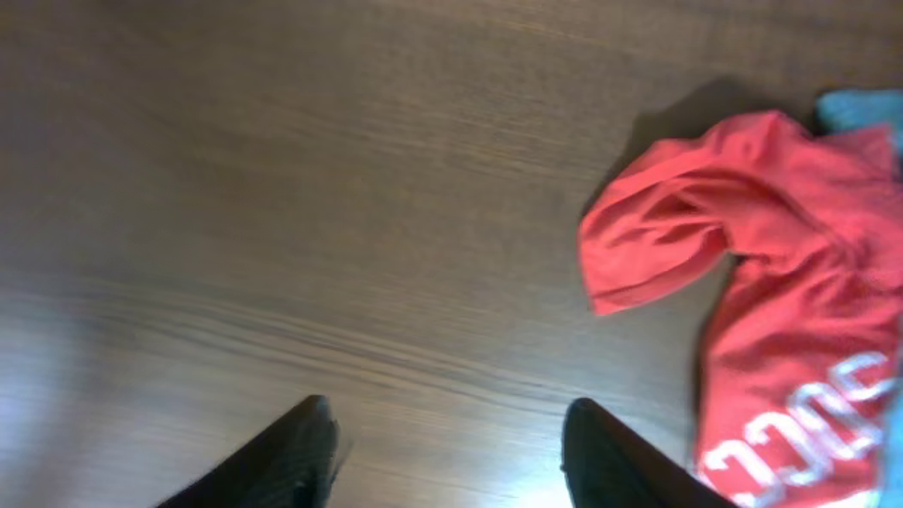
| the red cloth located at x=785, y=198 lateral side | right |
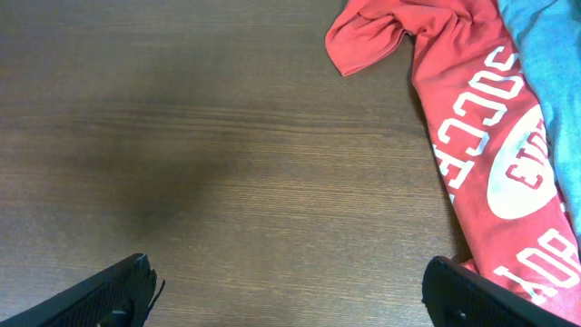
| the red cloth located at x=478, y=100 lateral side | right |
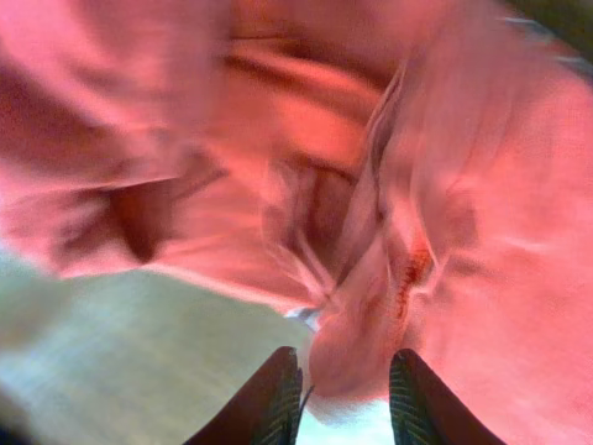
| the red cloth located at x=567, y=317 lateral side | right |
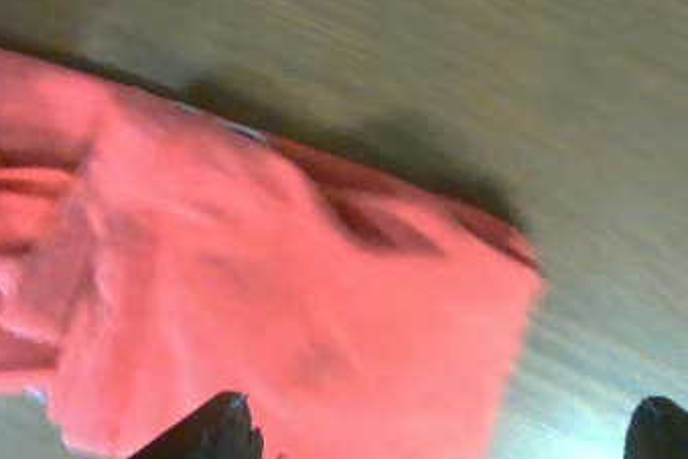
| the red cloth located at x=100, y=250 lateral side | left |
